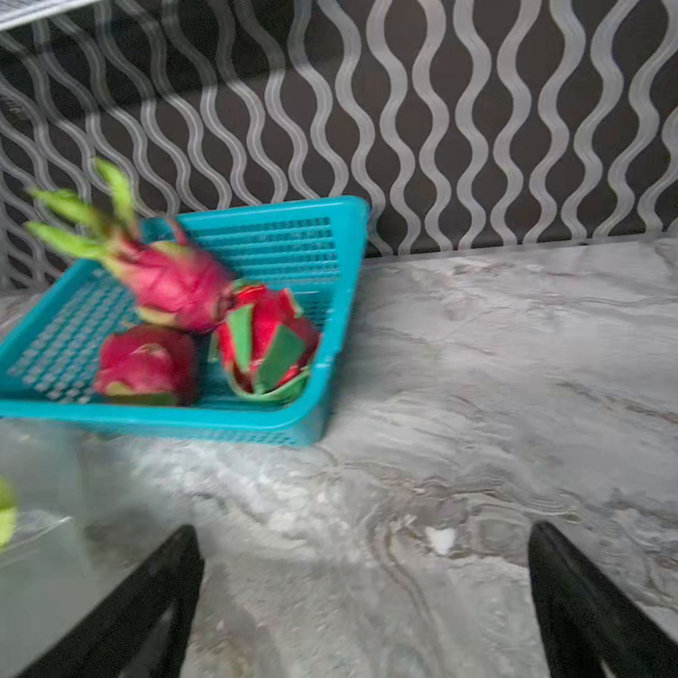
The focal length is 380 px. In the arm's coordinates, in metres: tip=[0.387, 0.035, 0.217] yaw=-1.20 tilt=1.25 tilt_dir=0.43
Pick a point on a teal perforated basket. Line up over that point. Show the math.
Teal perforated basket: at (295, 246)
Going straight down, the gripper lands at: (429, 665)
Error right in the picture ≈ -0.119 m
Error up in the picture ≈ 0.366 m
Picture right, in the arm's axes = (cos(yaw), sin(yaw)) = (cos(-1.20), sin(-1.20)) = (0.362, -0.932)
Picture up, in the arm's axes = (-sin(yaw), cos(yaw)) = (0.932, 0.362)
Move = error right · picture right + error up · picture up = -0.119 · (0.362, -0.932) + 0.366 · (0.932, 0.362) = (0.298, 0.243) m
New position = tip + move = (0.387, 0.035) + (0.298, 0.243) = (0.685, 0.278) m
Length of the move = √(0.298² + 0.243²) = 0.385 m
Lined up before moving (within 0.02 m)? 0.385 ≥ 0.02, so no
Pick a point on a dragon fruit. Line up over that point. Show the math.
Dragon fruit: at (148, 363)
Going straight down, the gripper lands at: (429, 665)
Error right in the picture ≈ -0.234 m
Error up in the picture ≈ 0.199 m
Picture right, in the arm's axes = (cos(yaw), sin(yaw)) = (cos(-1.20), sin(-1.20)) = (0.362, -0.932)
Picture up, in the arm's axes = (-sin(yaw), cos(yaw)) = (0.932, 0.362)
Move = error right · picture right + error up · picture up = -0.234 · (0.362, -0.932) + 0.199 · (0.932, 0.362) = (0.101, 0.290) m
New position = tip + move = (0.387, 0.035) + (0.101, 0.290) = (0.488, 0.325) m
Length of the move = √(0.101² + 0.290²) = 0.307 m
Lined up before moving (within 0.02 m)? 0.307 ≥ 0.02, so no
